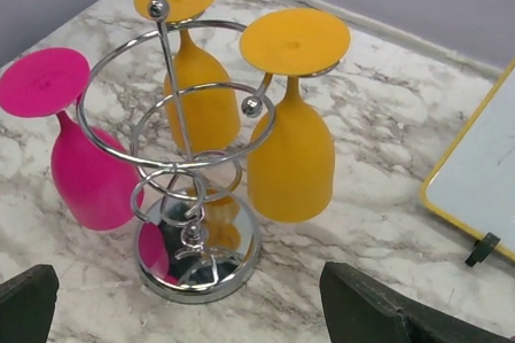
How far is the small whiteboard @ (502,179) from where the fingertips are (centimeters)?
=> 44.6 cm.
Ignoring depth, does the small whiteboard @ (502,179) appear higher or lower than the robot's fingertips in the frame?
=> Higher.
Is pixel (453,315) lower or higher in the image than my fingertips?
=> Lower.
